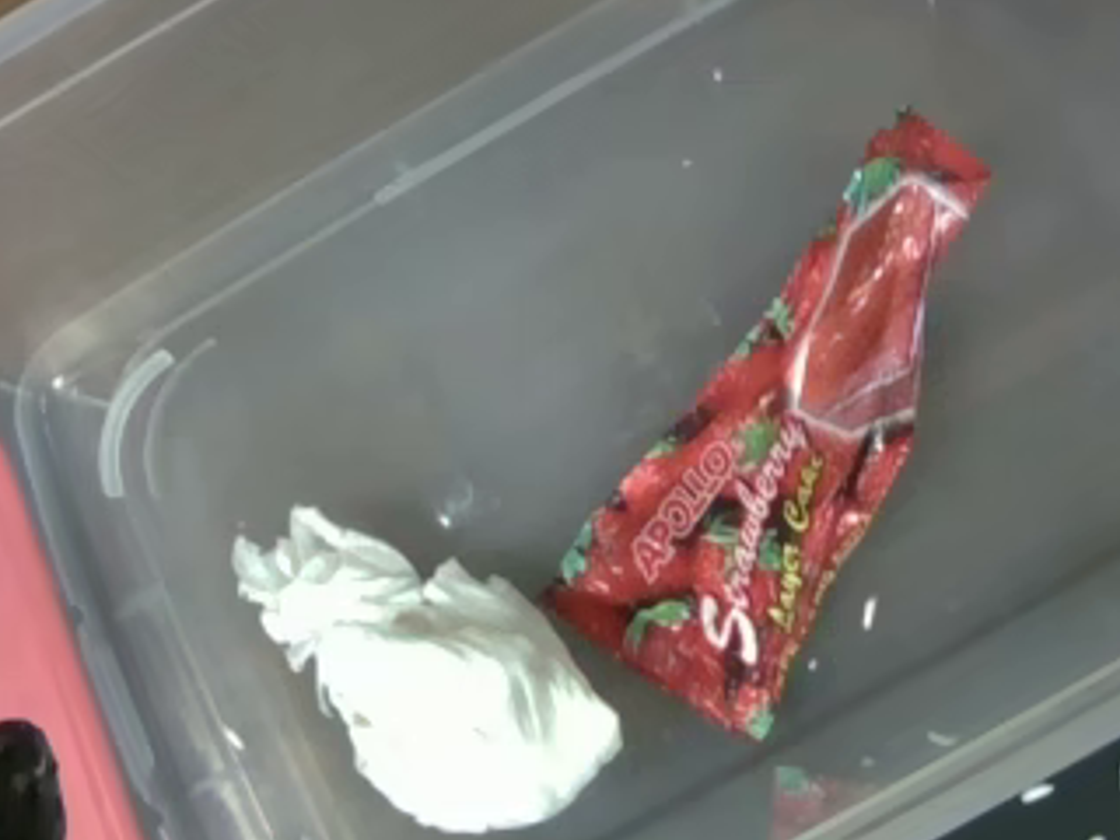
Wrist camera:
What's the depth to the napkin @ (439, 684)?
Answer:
About 21.4 cm.
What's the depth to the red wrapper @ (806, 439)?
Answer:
About 24.4 cm.
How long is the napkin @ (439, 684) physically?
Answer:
About 7.9 cm.
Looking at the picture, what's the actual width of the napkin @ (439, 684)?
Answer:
About 4.2 cm.
